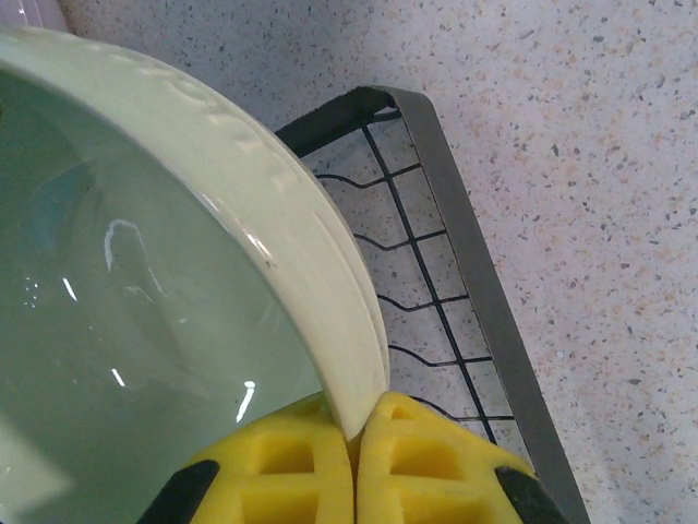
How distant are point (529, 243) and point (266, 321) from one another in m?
0.15

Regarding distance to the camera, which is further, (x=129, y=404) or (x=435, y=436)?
(x=129, y=404)

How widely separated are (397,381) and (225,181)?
0.24 metres

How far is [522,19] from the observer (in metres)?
0.19

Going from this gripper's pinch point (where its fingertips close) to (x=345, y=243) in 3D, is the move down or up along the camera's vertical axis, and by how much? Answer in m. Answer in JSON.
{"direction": "up", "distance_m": 0.037}

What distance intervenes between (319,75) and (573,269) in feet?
0.57

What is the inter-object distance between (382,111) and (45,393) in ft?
0.65

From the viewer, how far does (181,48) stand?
286 millimetres

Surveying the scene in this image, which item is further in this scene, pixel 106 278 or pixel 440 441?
pixel 106 278

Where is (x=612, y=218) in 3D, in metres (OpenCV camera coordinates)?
(0.125, -0.020, 0.200)

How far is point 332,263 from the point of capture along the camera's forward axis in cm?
7.4

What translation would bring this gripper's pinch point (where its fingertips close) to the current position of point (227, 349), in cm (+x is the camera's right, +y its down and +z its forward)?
(-4.0, -0.6, 4.1)

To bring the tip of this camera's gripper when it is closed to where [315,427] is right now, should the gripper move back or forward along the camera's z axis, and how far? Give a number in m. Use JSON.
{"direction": "back", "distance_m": 0.019}

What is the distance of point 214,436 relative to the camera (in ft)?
0.45

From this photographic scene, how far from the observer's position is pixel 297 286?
0.06 meters

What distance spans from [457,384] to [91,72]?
0.821 ft

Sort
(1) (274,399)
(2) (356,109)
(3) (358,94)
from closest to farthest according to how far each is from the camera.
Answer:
(1) (274,399), (3) (358,94), (2) (356,109)

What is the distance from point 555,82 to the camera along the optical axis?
0.639 feet

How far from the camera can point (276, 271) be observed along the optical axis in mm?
62

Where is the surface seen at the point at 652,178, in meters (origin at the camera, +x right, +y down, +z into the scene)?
(0.136, -0.037, 0.188)

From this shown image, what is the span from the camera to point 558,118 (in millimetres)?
198

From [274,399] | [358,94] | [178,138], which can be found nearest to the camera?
[178,138]

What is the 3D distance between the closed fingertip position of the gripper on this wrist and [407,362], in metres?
0.19

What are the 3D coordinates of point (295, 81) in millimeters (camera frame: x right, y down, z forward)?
(-32, -108, 255)

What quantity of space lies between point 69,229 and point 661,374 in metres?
0.26

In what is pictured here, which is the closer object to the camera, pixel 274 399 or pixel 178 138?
pixel 178 138

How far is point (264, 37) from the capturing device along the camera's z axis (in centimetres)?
25.5
